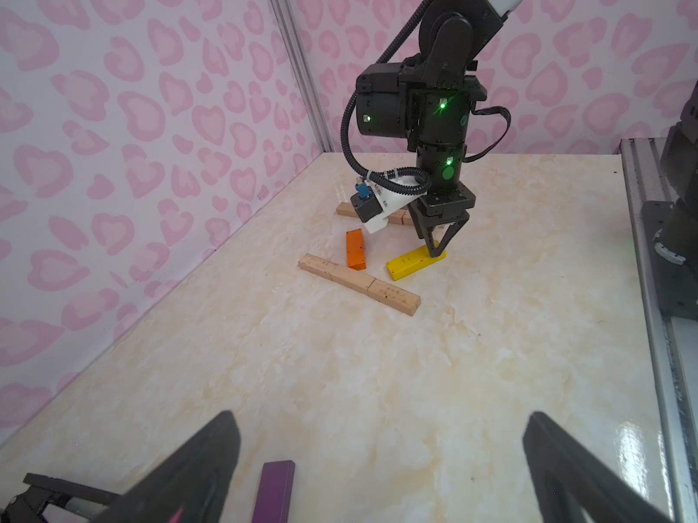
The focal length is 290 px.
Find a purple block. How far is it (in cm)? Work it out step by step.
Location: (274, 491)
Endpoints: (258, 489), (291, 494)
Span in the image = √((291 − 258)² + (494 − 489)²) = 33 px
Physical span ≈ 3.3 cm
Distance = focal length × physical span / span in the image = 290 × 3.3 / 33 = 29.0 cm
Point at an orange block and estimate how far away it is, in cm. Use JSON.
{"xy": [354, 249], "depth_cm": 49.7}
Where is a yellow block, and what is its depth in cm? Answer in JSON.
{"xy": [412, 265], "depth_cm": 44.7}
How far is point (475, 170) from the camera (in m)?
0.623
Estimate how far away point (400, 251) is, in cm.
49.4
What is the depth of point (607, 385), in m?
0.291
